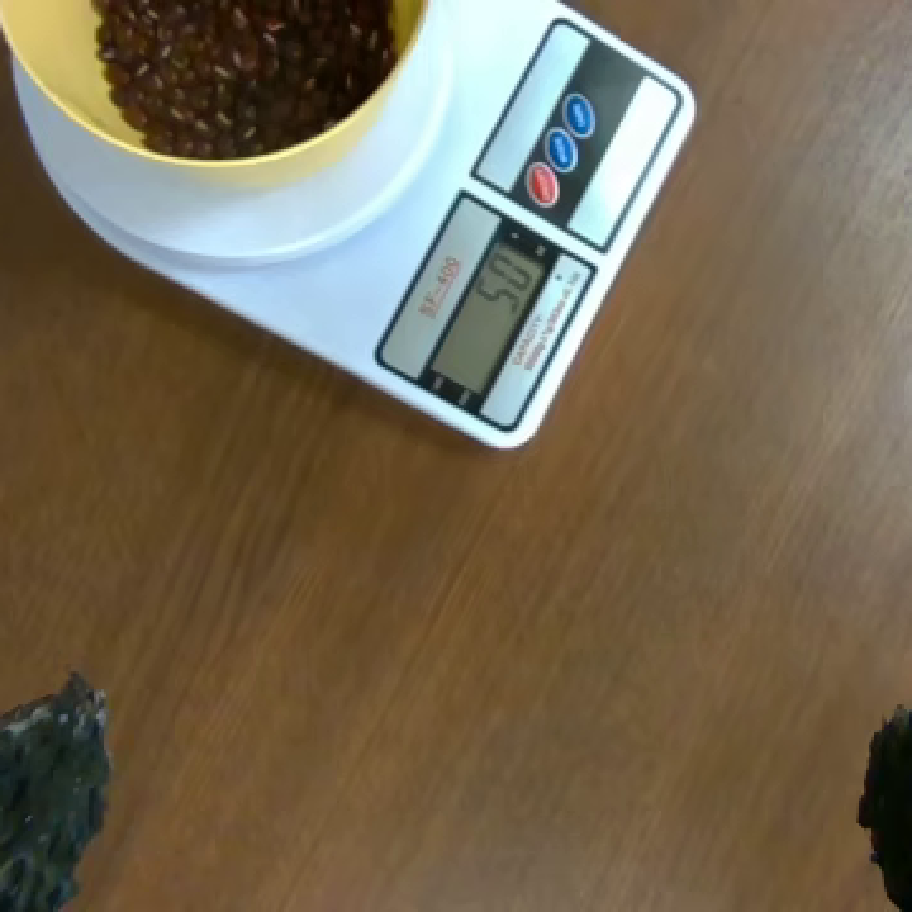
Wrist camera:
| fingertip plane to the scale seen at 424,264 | 8.4 inches |
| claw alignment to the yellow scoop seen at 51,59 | left by 5.0 inches, then up by 2.8 inches |
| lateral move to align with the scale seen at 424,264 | left by 1.0 inches |
